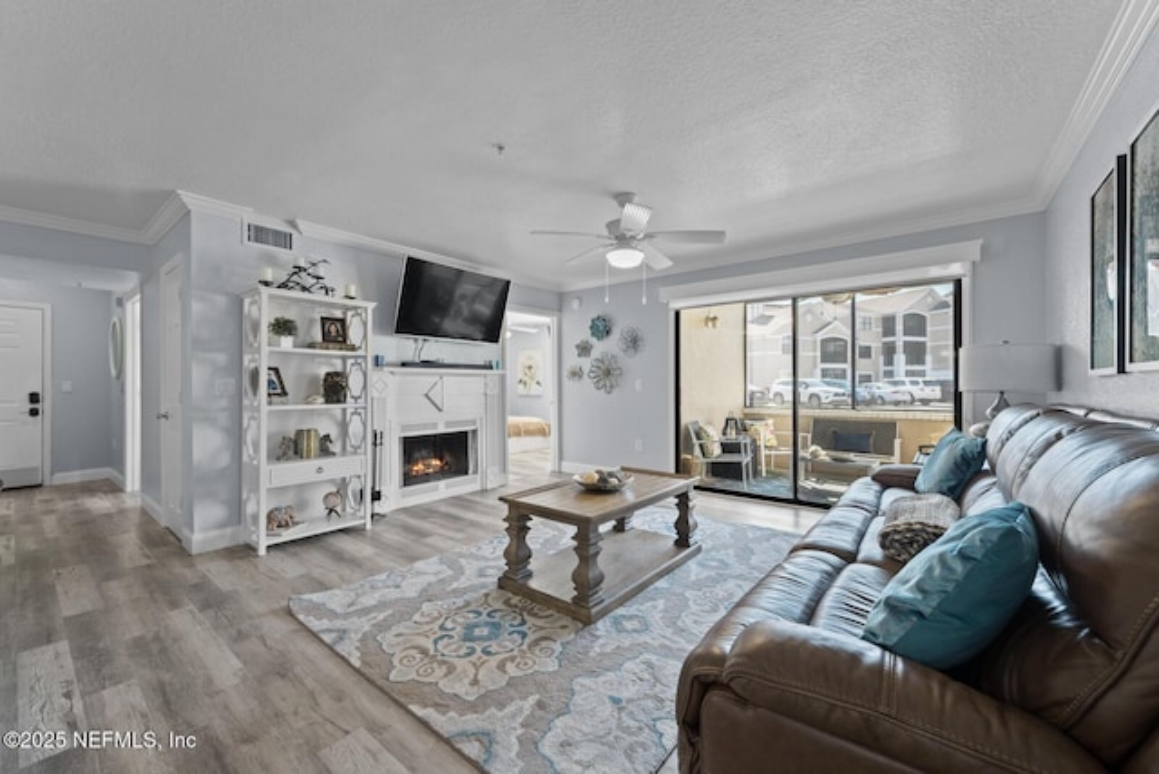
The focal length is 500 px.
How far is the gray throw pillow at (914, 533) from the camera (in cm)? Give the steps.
Endpoints: (884, 557), (956, 503)
Physical span: about 35.7 cm
Apparent span = sqrt((956 - 884)^2 + (557 - 503)^2) = 90 px
Distance from the camera = focal length * physical span / apparent span = 500 * 35.7 / 90 = 198.3 cm
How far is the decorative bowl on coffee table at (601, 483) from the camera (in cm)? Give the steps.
Endpoints: (572, 478), (631, 479)
Physical span: about 35.0 cm
Apparent span = sqrt((631 - 572)^2 + (479 - 478)^2) = 59 px
Distance from the camera = focal length * physical span / apparent span = 500 * 35.0 / 59 = 296.6 cm
